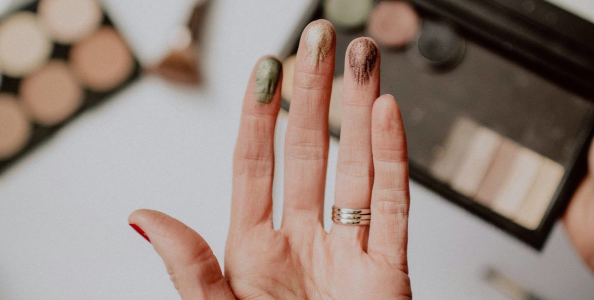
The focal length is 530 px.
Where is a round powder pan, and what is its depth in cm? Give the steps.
Pixel: (51, 94)
Edge pixels: (42, 124), (62, 61)
Size in the image = sqrt((62 - 42)^2 + (124 - 61)^2) = 66 px
Actual size: about 3.1 cm
Depth = focal length * actual size / size in the image = 530 * 3.1 / 66 = 24.9 cm
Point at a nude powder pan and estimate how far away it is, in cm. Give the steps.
Pixel: (102, 60)
Edge pixels: (72, 66), (131, 54)
Size in the image = sqrt((131 - 72)^2 + (66 - 54)^2) = 60 px
Actual size: about 2.8 cm
Depth = focal length * actual size / size in the image = 530 * 2.8 / 60 = 24.7 cm
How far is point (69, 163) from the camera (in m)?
0.247
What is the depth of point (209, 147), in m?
0.246
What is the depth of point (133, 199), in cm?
24.6
